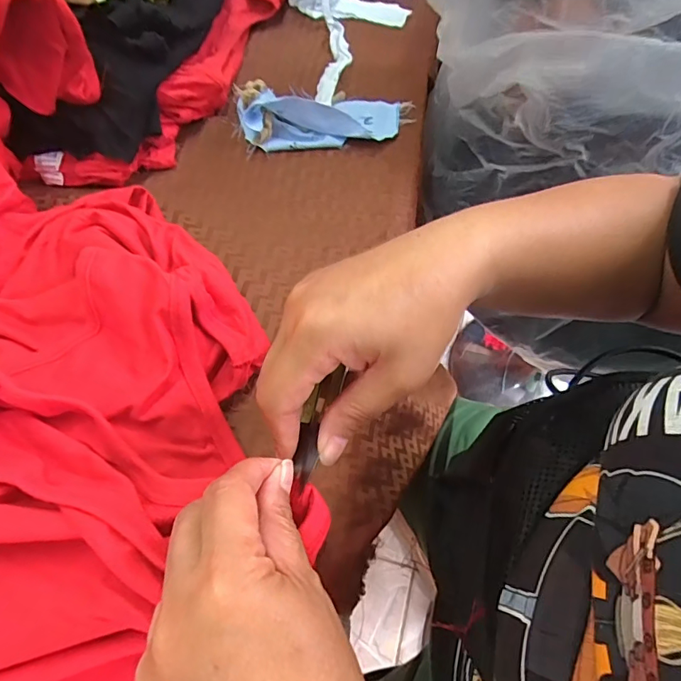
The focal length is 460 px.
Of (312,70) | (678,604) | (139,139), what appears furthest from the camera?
(312,70)

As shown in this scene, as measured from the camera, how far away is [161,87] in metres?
0.498

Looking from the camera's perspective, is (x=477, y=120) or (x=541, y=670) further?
(x=477, y=120)

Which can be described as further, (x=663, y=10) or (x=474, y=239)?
(x=663, y=10)

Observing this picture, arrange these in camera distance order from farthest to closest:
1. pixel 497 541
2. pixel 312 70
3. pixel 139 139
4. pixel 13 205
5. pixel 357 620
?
pixel 357 620 > pixel 312 70 > pixel 139 139 > pixel 13 205 > pixel 497 541

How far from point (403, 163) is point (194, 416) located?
35.3 centimetres

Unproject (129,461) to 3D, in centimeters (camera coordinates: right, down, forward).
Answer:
(-13.2, 7.6, 29.1)

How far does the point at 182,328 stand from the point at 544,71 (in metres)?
0.379

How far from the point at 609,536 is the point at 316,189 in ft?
1.320

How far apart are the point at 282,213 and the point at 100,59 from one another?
0.238m

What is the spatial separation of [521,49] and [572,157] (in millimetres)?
115

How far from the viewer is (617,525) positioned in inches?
7.80

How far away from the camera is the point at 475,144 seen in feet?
1.747

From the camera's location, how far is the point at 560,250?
240mm

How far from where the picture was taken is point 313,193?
486mm

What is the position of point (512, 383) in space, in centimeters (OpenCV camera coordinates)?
(38.6, 9.6, 104.0)

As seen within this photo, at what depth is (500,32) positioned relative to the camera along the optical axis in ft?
1.473

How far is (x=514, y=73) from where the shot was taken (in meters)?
0.431

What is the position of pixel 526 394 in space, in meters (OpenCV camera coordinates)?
(0.379, 0.109, 0.946)

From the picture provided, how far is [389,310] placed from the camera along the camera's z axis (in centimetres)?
19.7

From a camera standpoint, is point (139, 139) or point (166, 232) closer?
point (166, 232)

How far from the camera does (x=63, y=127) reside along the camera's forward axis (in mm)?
479

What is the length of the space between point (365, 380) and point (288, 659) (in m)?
0.110
